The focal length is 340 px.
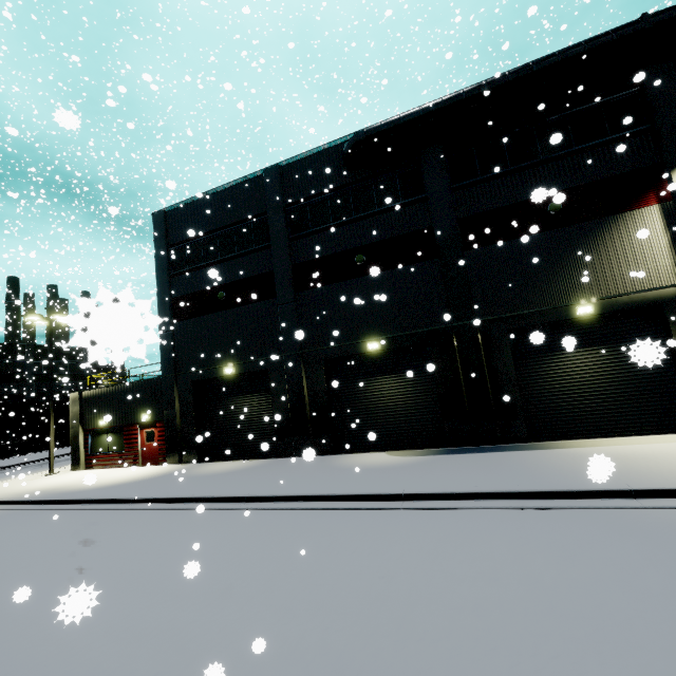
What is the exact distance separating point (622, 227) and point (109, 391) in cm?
2713

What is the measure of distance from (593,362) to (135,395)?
23034mm

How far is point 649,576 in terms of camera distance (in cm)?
487

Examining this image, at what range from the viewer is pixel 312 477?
464 inches

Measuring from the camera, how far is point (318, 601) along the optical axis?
5301mm

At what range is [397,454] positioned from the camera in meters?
13.6

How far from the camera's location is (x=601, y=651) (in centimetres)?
375

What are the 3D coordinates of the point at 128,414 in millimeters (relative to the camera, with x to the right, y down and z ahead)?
(-12581, 4595, 20281)

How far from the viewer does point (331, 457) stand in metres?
14.8

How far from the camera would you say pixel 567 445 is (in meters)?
11.6

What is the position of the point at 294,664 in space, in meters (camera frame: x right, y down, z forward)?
(-0.54, 3.99, 4.13)

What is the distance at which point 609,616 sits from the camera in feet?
13.8

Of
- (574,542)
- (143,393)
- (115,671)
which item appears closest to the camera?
(115,671)

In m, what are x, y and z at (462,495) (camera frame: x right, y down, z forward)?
(3.11, 3.95, 8.46)

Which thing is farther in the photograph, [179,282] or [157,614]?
[179,282]

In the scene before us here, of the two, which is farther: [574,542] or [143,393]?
[143,393]

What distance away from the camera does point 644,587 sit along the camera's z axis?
183 inches

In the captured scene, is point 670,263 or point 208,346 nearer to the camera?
point 670,263

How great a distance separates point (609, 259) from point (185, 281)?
2016 cm

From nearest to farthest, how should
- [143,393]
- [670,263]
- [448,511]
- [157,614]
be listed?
[157,614], [448,511], [670,263], [143,393]

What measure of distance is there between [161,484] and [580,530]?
14356 mm

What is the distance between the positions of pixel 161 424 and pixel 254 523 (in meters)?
13.0

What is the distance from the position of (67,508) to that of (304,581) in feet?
40.1
